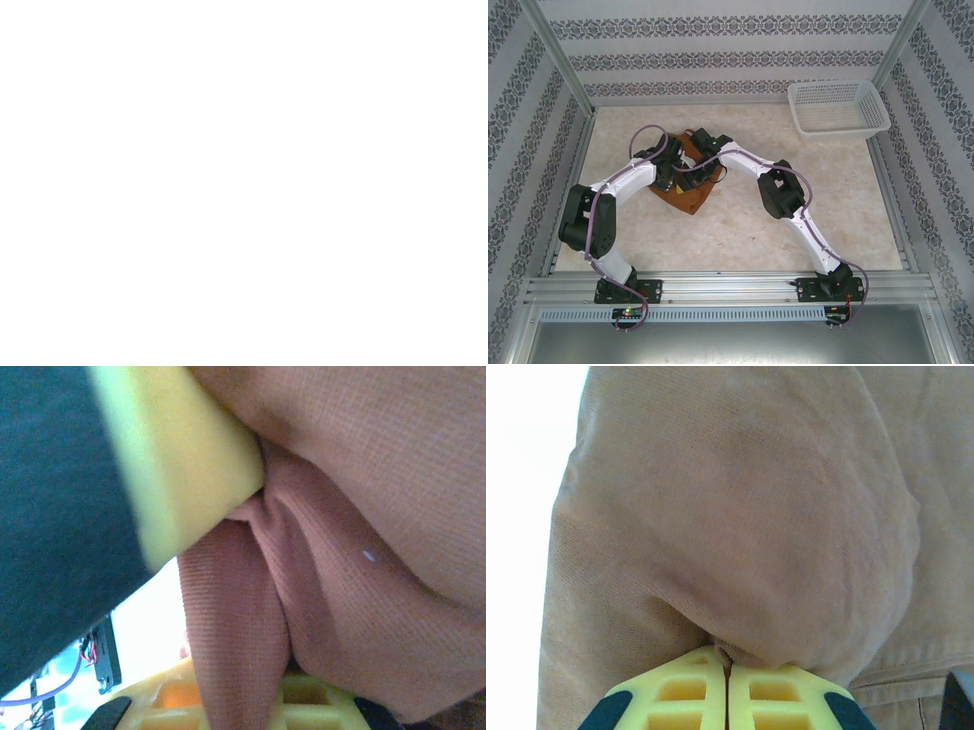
From the viewpoint of this photo, the long pants at (739, 518) are 73 millimetres away.
The estimated depth of the spot at (703, 643) from the camera is 85 millimetres.
The distance between the camera and the spot at (921, 627) comes out to 174 millimetres.
From where the picture was taken, the spot at (718, 625) is about 72 millimetres away.
